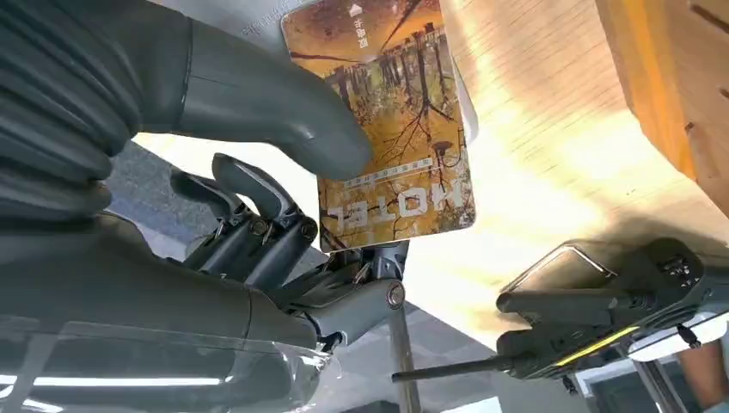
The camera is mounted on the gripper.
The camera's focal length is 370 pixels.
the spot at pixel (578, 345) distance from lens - 30.9 centimeters.
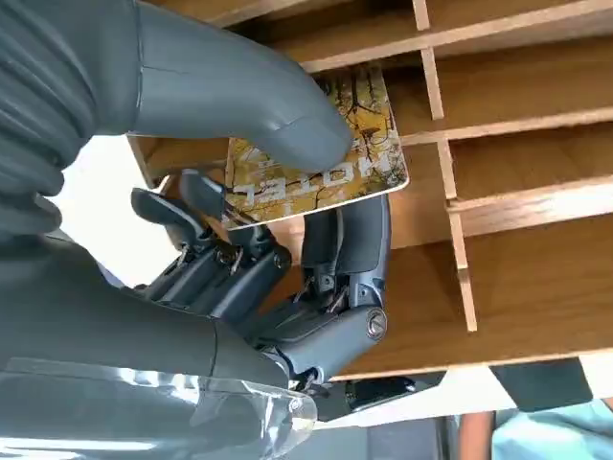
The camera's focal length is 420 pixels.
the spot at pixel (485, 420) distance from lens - 75.4 centimeters.
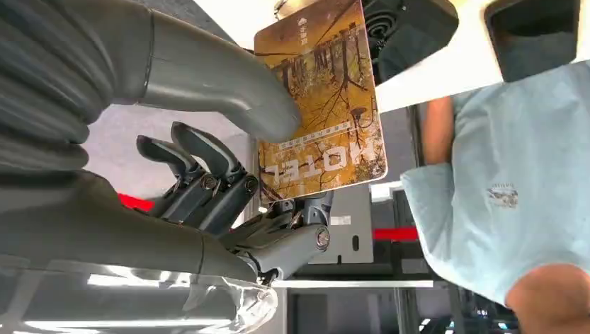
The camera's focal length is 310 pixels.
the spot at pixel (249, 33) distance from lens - 37.3 centimeters.
